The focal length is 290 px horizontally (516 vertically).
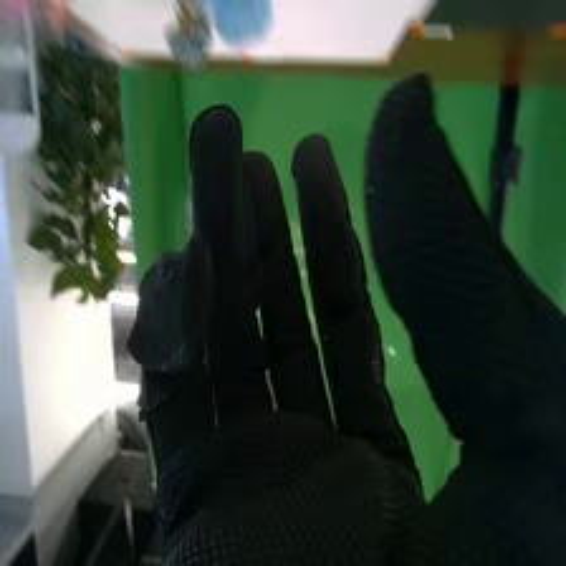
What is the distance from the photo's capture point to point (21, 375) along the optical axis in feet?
7.631

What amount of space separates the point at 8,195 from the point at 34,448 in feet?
3.935

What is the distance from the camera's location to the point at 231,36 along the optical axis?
177 mm

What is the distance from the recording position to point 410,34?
256 millimetres

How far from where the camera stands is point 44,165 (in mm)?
2393

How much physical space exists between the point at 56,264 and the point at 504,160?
3186 millimetres

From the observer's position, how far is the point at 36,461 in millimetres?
2448

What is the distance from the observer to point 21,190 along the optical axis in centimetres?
231.7

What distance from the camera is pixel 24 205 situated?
2333 millimetres

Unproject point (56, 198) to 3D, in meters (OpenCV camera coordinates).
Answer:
(-1.978, -0.402, 2.443)

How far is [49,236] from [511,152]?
10.462ft

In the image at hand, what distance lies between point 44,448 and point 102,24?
10.321 ft

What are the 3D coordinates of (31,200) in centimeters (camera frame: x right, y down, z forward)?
(-215.2, -38.2, 239.5)

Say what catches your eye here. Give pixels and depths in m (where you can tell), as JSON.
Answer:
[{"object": "light blue flower", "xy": [241, 16]}, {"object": "greyish flower", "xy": [190, 36], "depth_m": 0.217}]

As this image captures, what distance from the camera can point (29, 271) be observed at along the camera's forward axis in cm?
237.6
